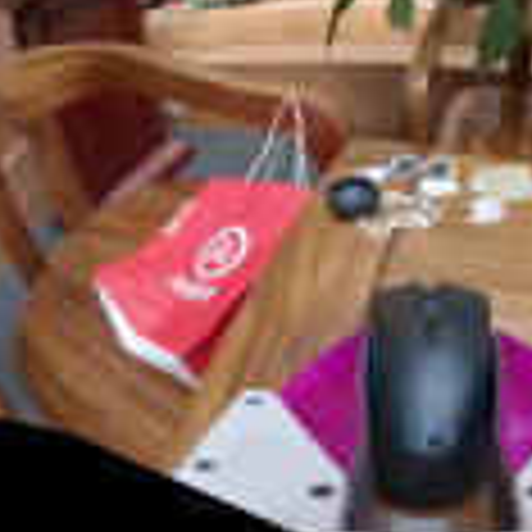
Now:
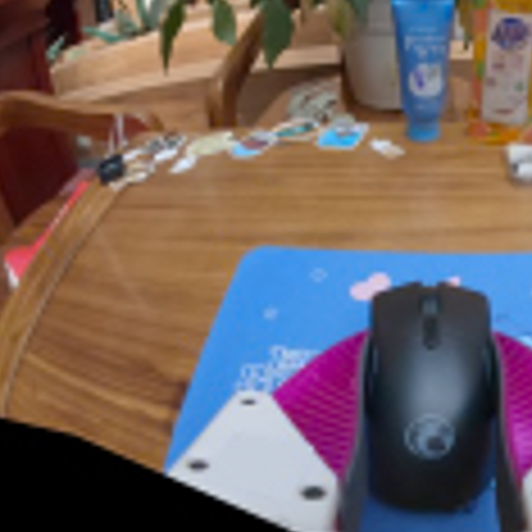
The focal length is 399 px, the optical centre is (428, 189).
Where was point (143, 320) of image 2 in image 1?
out of view
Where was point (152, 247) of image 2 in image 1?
hidden
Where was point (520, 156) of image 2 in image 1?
out of view
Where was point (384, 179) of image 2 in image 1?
out of view
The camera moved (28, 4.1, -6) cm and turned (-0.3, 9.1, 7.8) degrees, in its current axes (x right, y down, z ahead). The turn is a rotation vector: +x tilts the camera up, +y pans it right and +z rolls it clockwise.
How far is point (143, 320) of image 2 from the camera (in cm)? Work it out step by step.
Match in image 1: out of view, so can't triangulate
Estimated depth ≈ 22.2 cm
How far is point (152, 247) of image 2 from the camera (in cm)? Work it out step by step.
Match in image 1: hidden, so can't triangulate
Estimated depth ≈ 28.5 cm
